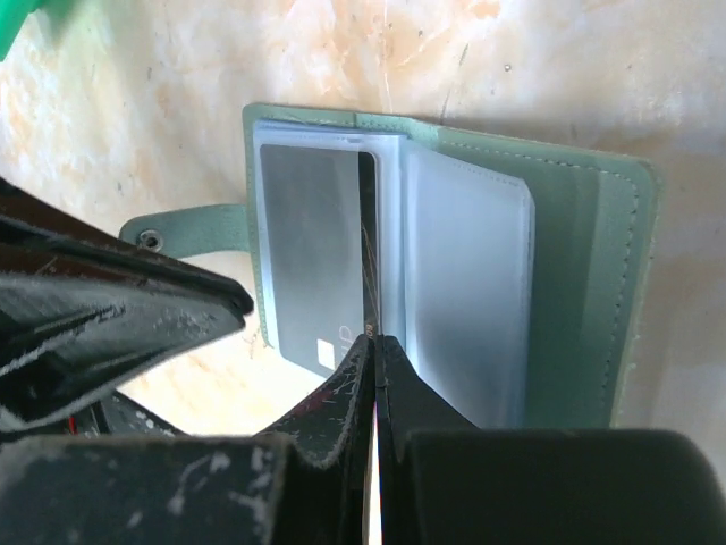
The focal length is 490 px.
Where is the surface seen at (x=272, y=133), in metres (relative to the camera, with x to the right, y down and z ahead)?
(-0.031, -0.048, 0.172)

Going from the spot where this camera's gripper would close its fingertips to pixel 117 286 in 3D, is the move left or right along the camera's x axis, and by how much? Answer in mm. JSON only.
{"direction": "left", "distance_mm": 76}

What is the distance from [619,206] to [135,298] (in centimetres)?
13.2

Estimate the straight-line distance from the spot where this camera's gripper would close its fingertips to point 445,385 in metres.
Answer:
0.024

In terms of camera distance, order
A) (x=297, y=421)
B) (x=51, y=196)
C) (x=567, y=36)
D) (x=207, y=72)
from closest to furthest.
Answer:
(x=297, y=421), (x=567, y=36), (x=207, y=72), (x=51, y=196)

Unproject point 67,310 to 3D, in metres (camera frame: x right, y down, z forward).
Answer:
(-0.089, 0.011, 0.152)

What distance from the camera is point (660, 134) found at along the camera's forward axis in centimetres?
10.1

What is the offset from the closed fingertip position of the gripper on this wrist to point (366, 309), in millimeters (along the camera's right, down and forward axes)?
(-3, -9, 15)

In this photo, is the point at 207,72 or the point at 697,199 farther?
the point at 207,72

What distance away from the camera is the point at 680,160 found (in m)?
0.100

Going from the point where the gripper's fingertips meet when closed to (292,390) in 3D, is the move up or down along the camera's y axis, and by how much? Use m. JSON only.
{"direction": "down", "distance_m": 0.033}

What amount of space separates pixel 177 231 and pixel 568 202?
15.7cm

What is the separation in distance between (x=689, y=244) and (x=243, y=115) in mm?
157

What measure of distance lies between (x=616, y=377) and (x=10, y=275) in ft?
0.520

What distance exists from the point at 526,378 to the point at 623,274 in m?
0.038

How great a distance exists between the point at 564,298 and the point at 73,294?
135 mm

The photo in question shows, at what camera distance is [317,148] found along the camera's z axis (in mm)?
159

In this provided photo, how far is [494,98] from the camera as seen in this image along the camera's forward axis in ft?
0.407

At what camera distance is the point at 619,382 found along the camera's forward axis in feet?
0.376

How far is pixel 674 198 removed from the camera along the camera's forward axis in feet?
0.337

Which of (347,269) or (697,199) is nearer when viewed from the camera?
(697,199)

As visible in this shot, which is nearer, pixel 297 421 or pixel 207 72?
pixel 297 421

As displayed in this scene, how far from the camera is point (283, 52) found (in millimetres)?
171

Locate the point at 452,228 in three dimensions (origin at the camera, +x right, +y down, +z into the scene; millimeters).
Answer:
(24, -12, 131)

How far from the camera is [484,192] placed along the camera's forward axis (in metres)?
0.120

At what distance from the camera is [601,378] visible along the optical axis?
0.380 ft

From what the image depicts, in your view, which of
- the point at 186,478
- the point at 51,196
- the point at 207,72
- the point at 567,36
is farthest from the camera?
the point at 51,196
